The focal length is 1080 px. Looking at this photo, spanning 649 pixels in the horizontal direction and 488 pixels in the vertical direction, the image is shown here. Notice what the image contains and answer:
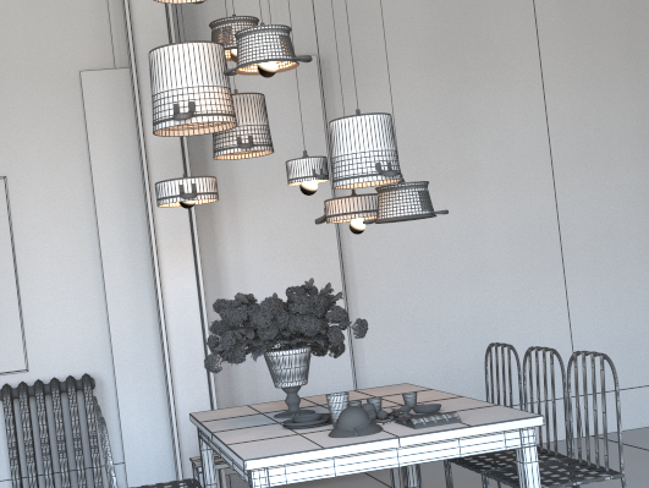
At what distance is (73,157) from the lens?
7.45 meters

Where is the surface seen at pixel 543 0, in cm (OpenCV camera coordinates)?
(166, -185, 835)

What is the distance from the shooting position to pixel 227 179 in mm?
7523

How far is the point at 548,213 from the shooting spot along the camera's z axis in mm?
8270

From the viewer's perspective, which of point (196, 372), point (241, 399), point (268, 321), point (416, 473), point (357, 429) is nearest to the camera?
point (357, 429)

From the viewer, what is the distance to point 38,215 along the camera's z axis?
7372mm

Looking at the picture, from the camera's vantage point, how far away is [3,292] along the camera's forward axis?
23.9 ft

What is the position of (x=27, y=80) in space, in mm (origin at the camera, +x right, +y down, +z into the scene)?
(-2031, -1119, 7403)

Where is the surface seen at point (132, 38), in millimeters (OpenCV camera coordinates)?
(-1231, -1315, 6966)

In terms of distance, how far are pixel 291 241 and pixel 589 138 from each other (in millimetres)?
2517

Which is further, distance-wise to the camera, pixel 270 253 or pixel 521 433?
pixel 270 253

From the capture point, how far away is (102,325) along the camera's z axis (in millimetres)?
7435

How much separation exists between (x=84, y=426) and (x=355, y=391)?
2.35 meters

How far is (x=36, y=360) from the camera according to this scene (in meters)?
7.32

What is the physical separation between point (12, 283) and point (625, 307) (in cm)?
456

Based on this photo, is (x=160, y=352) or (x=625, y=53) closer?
(x=160, y=352)

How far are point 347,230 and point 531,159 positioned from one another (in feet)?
5.05

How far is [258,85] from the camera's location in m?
7.61

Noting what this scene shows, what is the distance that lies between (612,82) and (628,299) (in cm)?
167

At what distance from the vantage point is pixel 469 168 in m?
8.14

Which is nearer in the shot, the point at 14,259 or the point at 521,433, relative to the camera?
the point at 521,433

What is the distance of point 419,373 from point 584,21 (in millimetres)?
2990

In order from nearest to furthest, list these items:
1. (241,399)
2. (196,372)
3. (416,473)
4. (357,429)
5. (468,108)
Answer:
(357,429) → (416,473) → (196,372) → (241,399) → (468,108)
